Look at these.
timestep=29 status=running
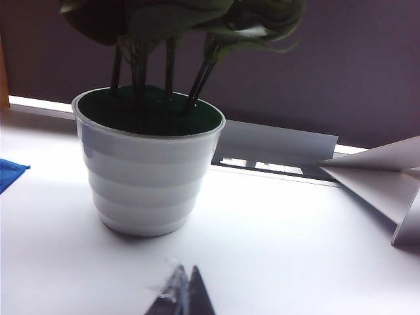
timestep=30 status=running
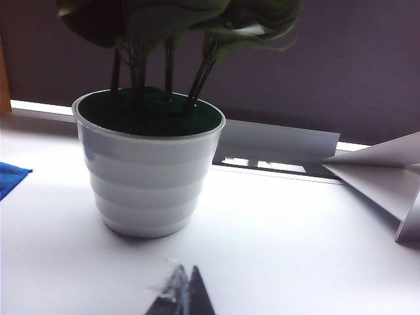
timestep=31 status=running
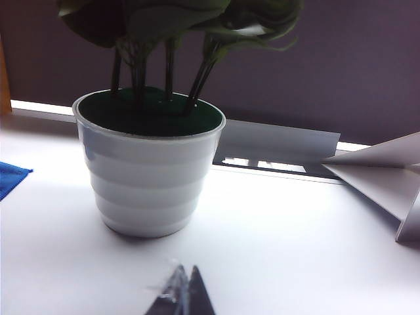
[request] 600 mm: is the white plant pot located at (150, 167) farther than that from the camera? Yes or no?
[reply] No
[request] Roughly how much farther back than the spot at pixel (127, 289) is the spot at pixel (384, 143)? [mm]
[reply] Approximately 229 mm
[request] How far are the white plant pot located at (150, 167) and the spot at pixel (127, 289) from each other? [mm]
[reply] Approximately 114 mm
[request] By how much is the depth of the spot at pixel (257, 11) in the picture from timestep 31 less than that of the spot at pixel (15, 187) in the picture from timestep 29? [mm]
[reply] 145 mm
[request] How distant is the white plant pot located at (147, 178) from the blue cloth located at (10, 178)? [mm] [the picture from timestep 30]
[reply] Approximately 239 mm
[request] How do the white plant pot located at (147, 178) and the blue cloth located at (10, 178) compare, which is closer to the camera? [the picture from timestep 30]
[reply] The white plant pot
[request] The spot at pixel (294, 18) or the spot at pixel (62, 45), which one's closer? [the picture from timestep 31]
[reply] The spot at pixel (294, 18)
